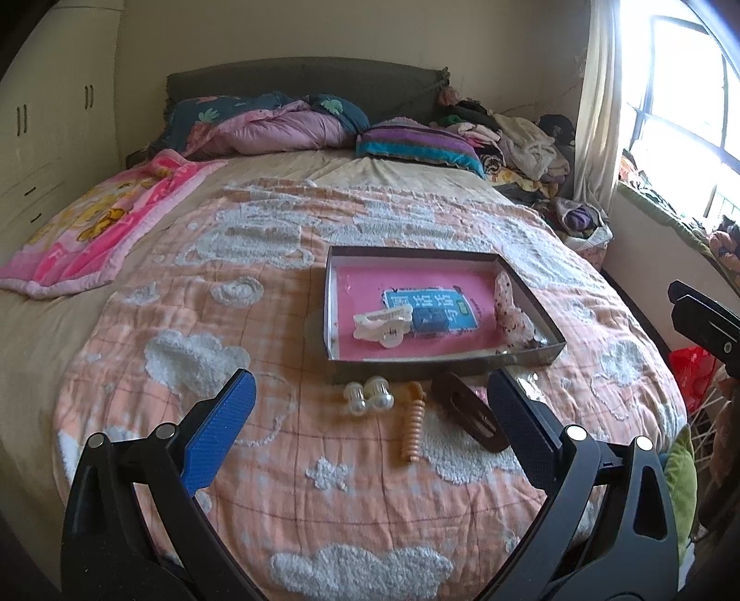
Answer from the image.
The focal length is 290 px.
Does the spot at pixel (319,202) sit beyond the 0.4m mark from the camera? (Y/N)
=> Y
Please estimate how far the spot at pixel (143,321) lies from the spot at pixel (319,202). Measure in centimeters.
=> Estimated: 45.2cm.
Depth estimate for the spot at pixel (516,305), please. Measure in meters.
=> I'd say 0.416m.
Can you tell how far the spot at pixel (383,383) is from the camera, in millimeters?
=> 259mm, roughly.
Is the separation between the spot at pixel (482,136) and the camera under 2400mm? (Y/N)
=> Y
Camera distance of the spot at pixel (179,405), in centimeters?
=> 23.0cm from the camera.
